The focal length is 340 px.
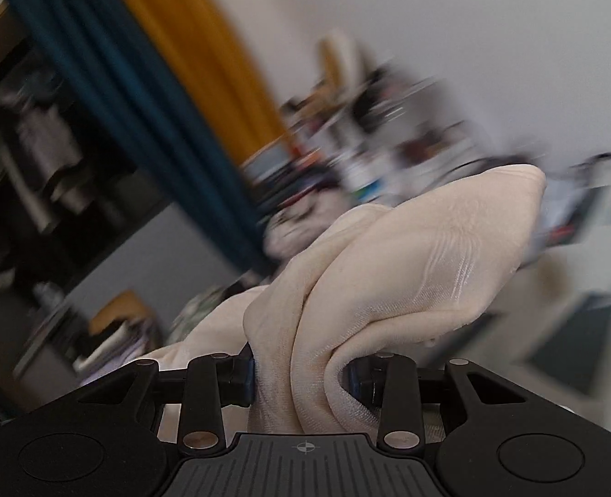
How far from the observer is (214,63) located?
1.14 m

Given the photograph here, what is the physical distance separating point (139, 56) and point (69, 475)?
1571 mm

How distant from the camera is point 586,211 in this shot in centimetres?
38.1

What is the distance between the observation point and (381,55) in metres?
0.74

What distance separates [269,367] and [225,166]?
4.340ft

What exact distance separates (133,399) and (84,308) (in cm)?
314.6

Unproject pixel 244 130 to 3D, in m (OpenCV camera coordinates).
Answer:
(-0.239, -0.464, 1.280)

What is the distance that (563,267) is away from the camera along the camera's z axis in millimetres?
362

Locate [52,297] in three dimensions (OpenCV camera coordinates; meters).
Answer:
(-2.257, 0.423, 2.436)

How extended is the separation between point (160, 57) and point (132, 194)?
1662 millimetres

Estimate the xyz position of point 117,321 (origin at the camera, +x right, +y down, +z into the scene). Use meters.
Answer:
(-1.070, 0.408, 1.722)

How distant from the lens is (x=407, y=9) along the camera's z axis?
55.0 cm

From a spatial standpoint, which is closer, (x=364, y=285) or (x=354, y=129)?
(x=364, y=285)

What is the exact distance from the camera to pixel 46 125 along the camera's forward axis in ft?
5.85

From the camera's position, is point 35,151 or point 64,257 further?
point 64,257

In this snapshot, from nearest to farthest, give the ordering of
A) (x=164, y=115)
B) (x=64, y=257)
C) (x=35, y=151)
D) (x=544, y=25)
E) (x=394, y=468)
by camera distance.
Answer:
(x=394, y=468), (x=544, y=25), (x=164, y=115), (x=35, y=151), (x=64, y=257)

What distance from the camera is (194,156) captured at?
4.382ft

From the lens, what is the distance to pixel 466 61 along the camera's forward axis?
524 millimetres

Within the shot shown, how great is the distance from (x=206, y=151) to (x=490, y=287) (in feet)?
4.48

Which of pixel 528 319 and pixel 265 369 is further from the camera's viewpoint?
pixel 528 319

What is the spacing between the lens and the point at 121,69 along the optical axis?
3.834ft

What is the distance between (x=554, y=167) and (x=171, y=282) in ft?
9.41

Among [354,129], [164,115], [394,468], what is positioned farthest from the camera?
[164,115]
